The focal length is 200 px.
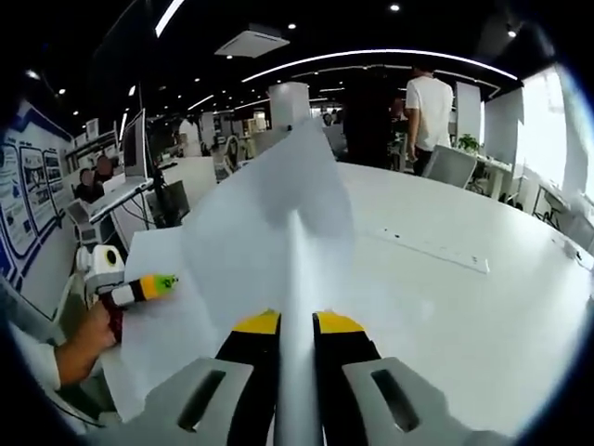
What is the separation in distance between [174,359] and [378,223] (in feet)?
1.578

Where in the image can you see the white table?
(465,307)

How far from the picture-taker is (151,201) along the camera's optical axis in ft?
4.624

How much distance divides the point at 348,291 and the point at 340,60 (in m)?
5.719

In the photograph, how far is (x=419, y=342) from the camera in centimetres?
18.5

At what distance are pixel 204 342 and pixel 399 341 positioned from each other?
0.242 m

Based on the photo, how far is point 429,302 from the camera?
23.6 cm

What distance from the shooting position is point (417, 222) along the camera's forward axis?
0.440 metres

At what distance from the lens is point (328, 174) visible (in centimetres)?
14.8

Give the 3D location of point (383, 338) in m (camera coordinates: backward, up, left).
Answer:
(-0.203, -0.145, -0.111)

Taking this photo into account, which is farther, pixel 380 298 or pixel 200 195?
pixel 200 195

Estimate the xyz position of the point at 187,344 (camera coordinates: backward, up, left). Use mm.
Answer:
(-181, -147, 136)

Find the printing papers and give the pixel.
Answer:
(278, 242)

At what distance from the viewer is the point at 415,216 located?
47.0 cm

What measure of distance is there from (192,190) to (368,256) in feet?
6.294

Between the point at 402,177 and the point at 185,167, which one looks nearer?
the point at 402,177

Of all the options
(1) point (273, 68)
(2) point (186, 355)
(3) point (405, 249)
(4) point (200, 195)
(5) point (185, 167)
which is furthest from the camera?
(1) point (273, 68)

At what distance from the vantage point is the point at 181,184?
161.5 cm

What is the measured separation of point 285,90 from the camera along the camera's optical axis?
5.519 meters
